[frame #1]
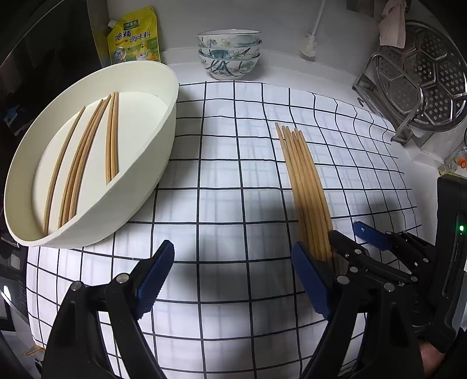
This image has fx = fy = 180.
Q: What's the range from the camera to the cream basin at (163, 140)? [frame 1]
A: 0.143 m
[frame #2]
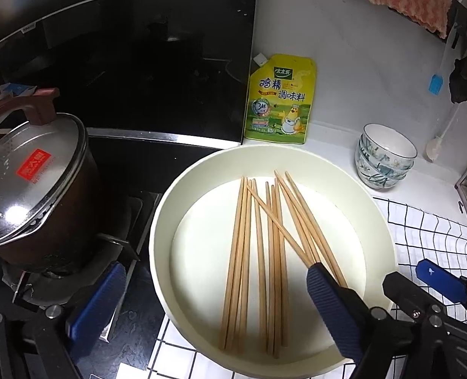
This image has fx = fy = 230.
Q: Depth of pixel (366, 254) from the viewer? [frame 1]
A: 0.120 m
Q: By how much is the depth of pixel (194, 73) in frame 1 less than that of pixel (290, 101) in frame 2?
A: 0.103 m
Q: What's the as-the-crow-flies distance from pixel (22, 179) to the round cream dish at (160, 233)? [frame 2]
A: 0.158 m
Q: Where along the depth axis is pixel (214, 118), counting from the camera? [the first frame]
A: 0.243 m
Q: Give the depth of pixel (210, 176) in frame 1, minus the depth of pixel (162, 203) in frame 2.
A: -0.044 m
